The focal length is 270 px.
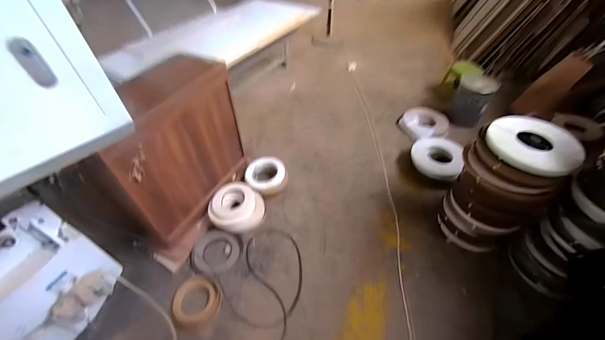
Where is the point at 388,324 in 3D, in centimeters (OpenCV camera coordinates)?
(43.7, 78.9, 139.0)

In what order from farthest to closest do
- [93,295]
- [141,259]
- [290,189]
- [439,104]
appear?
1. [439,104]
2. [290,189]
3. [141,259]
4. [93,295]

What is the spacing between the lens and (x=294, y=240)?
5.584ft

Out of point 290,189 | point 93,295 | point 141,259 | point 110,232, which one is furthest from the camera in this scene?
point 290,189

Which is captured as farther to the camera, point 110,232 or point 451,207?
point 451,207

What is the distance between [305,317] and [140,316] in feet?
2.697

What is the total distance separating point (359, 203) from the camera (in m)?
1.888

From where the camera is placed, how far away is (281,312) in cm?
142.3

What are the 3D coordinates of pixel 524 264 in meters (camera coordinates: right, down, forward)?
(1.270, 0.541, 1.557)

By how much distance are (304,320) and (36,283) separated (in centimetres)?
114.3

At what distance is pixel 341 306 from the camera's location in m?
1.447

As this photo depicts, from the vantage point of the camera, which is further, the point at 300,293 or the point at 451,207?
the point at 451,207

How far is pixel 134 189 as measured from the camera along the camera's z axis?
127.7cm

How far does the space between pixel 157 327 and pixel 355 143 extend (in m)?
1.803

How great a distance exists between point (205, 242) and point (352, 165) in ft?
3.933

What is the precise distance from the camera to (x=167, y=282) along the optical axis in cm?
155.5

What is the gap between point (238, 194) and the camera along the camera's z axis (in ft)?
5.669

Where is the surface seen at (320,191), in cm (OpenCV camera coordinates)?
(13.2, 15.4, 199.1)

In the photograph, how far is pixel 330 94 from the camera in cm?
277.1

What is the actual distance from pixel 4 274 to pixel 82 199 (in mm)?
348

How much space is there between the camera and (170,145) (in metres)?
1.382

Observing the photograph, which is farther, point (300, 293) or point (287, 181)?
point (287, 181)

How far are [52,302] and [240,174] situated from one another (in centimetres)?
114.6
